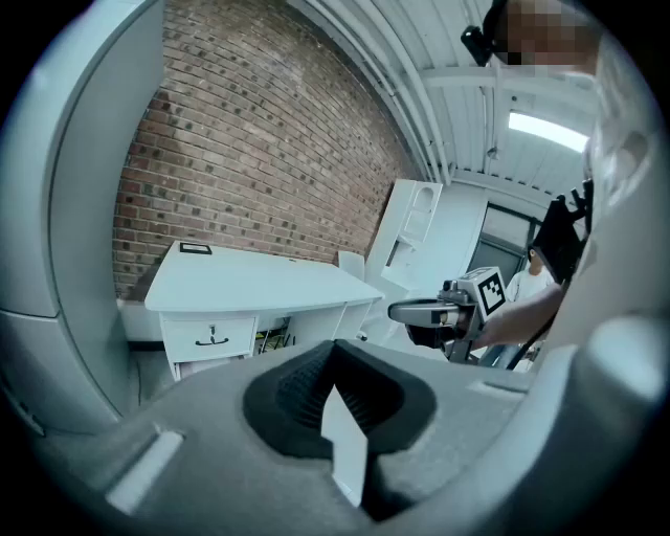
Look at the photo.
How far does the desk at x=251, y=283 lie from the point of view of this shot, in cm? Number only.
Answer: 57.2
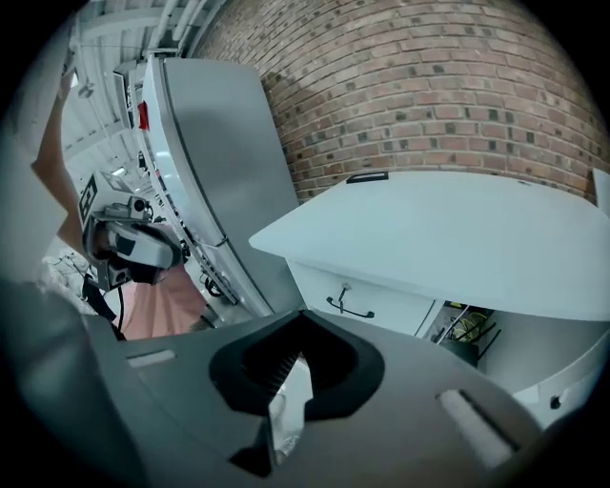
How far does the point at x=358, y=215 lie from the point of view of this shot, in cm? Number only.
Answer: 26.1
